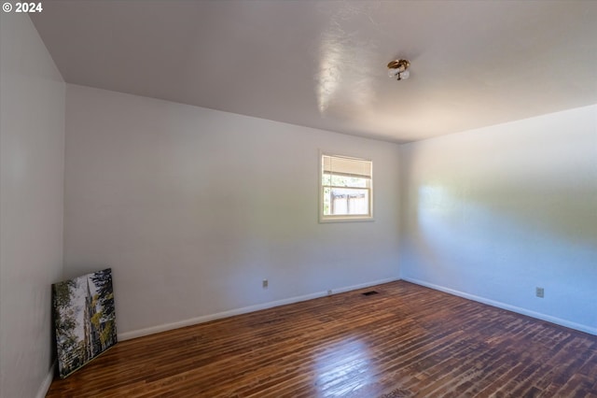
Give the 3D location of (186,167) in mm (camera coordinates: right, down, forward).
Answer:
(-1370, -381, 3203)

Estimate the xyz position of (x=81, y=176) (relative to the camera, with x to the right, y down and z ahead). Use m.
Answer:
(-2.22, -0.23, 2.69)

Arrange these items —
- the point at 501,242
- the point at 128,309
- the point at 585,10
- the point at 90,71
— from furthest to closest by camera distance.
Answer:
the point at 501,242 → the point at 128,309 → the point at 90,71 → the point at 585,10

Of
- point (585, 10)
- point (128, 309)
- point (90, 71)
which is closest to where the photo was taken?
point (585, 10)

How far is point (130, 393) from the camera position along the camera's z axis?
2033mm

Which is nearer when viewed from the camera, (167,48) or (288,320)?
(167,48)

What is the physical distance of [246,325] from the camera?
3193 millimetres

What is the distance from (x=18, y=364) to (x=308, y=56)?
2876 millimetres

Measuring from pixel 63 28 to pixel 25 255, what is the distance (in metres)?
1.57

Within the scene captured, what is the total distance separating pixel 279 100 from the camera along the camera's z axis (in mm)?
3059

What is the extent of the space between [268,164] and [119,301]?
2.38 m

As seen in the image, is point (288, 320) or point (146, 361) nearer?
point (146, 361)

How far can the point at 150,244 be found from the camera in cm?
300

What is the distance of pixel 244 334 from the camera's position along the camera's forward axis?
2988mm

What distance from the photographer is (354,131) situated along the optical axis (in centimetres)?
439

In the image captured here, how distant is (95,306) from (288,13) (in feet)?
10.2

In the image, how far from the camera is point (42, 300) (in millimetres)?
2062

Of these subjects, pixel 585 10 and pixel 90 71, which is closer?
pixel 585 10

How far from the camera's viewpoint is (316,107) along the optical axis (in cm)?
329

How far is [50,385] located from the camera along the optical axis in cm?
212

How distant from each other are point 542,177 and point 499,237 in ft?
3.22

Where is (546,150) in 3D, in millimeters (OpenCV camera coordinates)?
(3240, -628, 3438)

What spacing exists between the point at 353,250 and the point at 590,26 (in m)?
3.66
